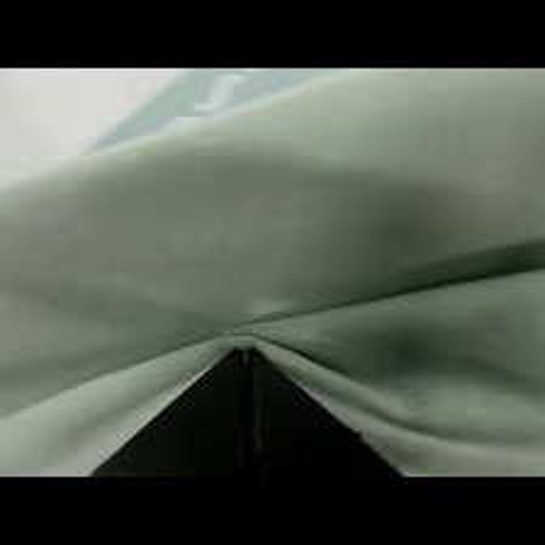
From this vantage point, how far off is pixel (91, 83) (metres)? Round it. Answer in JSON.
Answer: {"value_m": 0.24}
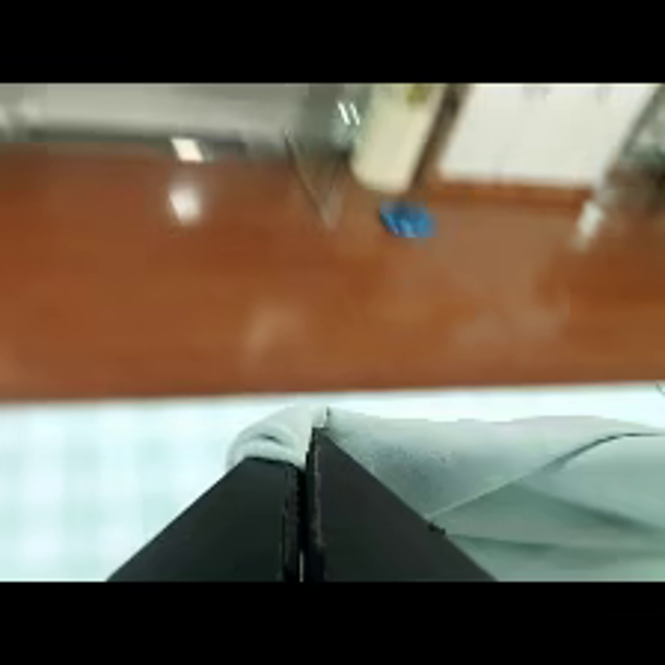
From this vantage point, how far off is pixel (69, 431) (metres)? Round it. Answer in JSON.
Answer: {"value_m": 0.78}
